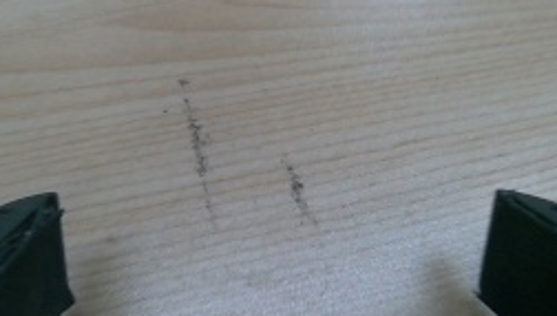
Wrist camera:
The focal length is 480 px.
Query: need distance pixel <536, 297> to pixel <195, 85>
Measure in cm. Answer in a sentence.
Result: The direct distance between pixel <536, 297> and pixel <195, 85> works out to 9.0 cm.
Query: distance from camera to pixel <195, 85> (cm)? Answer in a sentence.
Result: The z-distance from the camera to pixel <195, 85> is 12.9 cm.
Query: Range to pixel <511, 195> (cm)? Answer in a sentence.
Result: Pixel <511, 195> has a depth from the camera of 8.7 cm.
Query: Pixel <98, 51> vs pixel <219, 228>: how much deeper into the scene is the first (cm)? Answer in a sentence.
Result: Measured from the camera, pixel <98, 51> sits behind pixel <219, 228> by 2.2 cm.
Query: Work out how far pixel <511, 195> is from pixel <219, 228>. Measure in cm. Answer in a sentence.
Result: The direct distance between pixel <511, 195> and pixel <219, 228> works out to 5.9 cm.
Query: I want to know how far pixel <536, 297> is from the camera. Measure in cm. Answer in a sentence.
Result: From the lens, pixel <536, 297> is about 8.0 cm away.
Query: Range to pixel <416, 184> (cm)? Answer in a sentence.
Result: The range from the camera to pixel <416, 184> is 11.9 cm.
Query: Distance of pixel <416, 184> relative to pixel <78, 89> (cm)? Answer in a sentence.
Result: The estimated distance from pixel <416, 184> to pixel <78, 89> is 9.1 cm.
